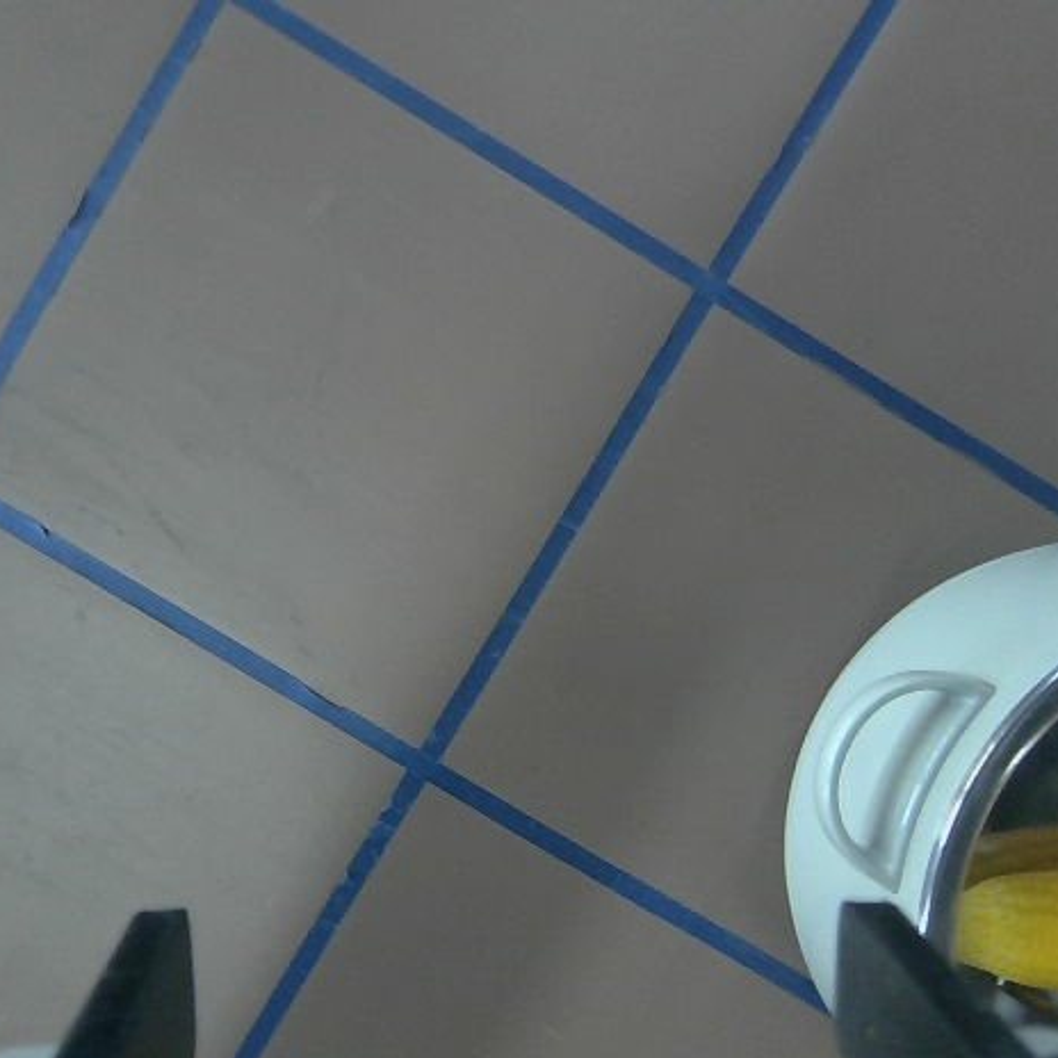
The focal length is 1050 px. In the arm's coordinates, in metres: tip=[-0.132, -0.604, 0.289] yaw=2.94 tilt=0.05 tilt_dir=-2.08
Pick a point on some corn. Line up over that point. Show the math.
Corn: at (1043, 929)
Where the gripper would land: (442, 647)
Gap right in the picture ~ 0.211 m
Gap up in the picture ~ -0.091 m
Picture right, in the arm's axes = (cos(yaw), sin(yaw)) = (cos(2.94), sin(2.94)) = (-0.980, 0.200)
Picture up, in the arm's axes = (-sin(yaw), cos(yaw)) = (-0.200, -0.980)
Move = gap right * picture right + gap up * picture up = 0.211 * (-0.980, 0.200) + (-0.091) * (-0.200, -0.980) = (-0.189, 0.131) m
New position = tip + move = (-0.132, -0.604) + (-0.189, 0.131) = (-0.321, -0.473) m
Distance to move = sqrt((-0.189)**2 + 0.131**2) = 0.230 m
Already lined up (within 0.02 m)? 0.230 >= 0.02, so no
